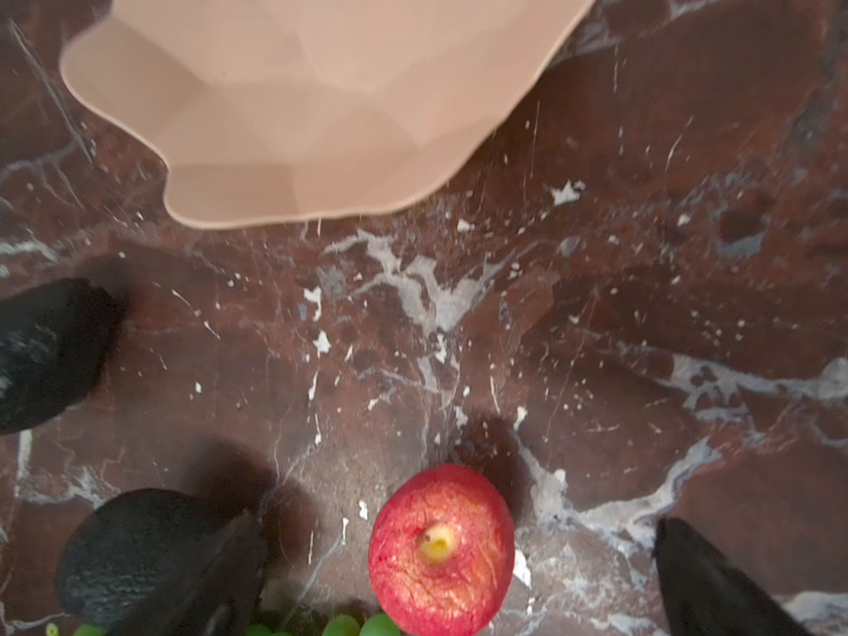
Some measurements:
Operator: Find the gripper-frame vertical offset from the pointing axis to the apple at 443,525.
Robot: down by 0.057m
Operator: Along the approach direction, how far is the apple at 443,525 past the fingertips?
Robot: 0.044m
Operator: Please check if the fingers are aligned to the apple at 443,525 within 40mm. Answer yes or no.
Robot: no
